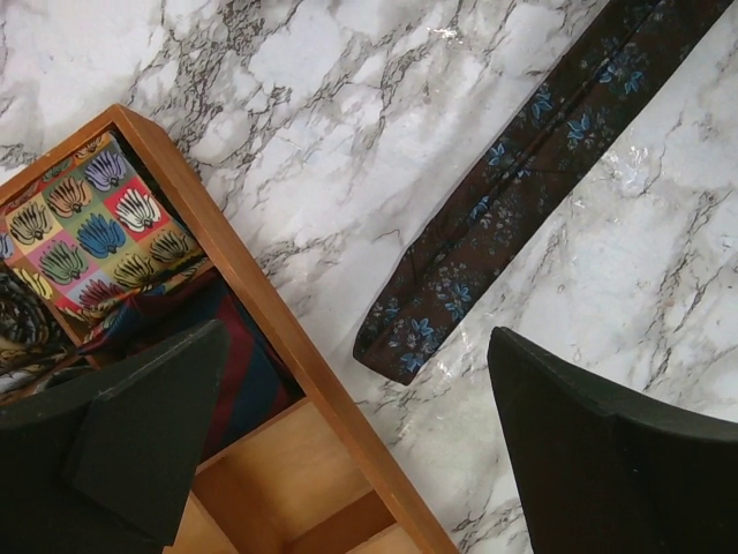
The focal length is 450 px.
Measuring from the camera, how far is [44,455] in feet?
0.23

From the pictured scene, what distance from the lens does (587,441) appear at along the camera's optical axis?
79 millimetres

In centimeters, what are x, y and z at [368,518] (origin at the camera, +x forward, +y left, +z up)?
(26.0, 0.2, -13.7)

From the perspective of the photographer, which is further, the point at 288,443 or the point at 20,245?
the point at 288,443

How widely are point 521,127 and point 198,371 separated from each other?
0.22 metres

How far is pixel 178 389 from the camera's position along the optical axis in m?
0.11

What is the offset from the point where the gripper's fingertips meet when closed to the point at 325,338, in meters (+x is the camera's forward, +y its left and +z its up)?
(0.128, 0.022, -0.016)

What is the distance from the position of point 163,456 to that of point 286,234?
0.587 feet

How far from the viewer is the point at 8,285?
0.25m

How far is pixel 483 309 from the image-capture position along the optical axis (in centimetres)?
27.6

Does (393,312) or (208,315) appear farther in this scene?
(393,312)

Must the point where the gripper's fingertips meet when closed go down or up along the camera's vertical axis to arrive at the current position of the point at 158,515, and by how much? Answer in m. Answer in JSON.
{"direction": "down", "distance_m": 0.036}

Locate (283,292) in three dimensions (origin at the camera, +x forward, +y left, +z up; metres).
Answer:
(0.275, 0.054, -0.006)

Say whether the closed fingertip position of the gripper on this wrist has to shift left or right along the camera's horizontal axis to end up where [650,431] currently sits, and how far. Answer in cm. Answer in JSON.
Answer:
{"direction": "right", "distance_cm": 4.7}

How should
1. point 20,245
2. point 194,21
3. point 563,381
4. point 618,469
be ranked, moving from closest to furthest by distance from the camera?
point 618,469 → point 563,381 → point 20,245 → point 194,21

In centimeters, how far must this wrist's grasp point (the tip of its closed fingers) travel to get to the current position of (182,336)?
5.2

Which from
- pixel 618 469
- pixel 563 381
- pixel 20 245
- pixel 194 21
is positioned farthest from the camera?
pixel 194 21

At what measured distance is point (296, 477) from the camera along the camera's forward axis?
28.3 cm

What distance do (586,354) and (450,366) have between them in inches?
3.33

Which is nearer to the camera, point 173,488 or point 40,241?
point 173,488

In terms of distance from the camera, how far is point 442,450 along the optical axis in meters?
0.28

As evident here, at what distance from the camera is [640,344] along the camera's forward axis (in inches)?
10.92

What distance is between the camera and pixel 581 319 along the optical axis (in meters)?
0.28

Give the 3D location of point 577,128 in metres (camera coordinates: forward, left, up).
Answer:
(0.254, -0.116, 0.087)

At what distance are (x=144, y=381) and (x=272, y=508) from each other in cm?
22.3

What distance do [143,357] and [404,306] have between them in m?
0.17

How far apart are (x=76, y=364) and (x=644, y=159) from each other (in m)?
0.33
